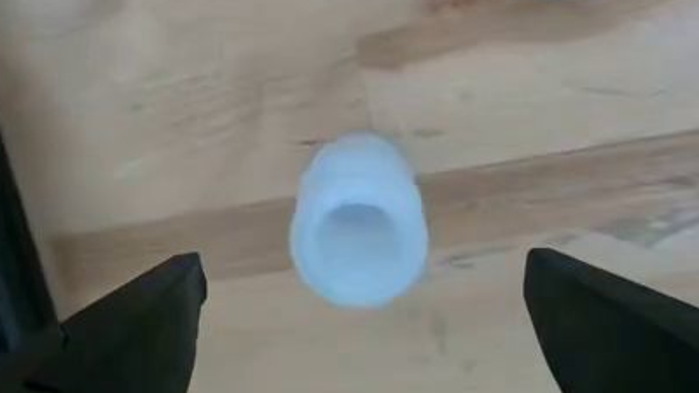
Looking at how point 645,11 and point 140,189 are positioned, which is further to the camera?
point 140,189

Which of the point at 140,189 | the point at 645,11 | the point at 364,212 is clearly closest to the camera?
the point at 364,212

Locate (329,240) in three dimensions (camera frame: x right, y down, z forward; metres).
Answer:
(-0.005, 0.011, 0.142)

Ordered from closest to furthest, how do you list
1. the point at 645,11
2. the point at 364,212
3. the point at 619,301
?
the point at 619,301 → the point at 364,212 → the point at 645,11

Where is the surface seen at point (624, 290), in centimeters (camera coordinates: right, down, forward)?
(4.1, 1.4, 8.7)

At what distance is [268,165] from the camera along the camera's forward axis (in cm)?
20.1

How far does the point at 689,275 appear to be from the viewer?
201mm

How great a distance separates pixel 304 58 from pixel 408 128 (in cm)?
4.2

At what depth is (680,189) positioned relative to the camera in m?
0.19

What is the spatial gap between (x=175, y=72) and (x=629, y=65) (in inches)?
5.93

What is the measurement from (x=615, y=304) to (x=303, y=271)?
0.08 m

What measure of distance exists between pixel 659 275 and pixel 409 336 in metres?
0.09

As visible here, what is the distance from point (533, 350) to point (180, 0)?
0.18m

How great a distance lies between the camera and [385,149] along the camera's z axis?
0.18m

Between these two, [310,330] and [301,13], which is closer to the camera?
[301,13]

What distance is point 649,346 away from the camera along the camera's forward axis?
0.08m

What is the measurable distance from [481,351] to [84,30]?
0.607 feet

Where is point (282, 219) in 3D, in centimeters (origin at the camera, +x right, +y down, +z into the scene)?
(-2.5, 0.8, 20.6)

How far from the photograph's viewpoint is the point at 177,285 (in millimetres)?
88

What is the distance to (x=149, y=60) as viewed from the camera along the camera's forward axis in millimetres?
193

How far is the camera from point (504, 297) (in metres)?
0.21

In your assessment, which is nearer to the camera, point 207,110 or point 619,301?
point 619,301

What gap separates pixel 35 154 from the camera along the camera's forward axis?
20.6 centimetres
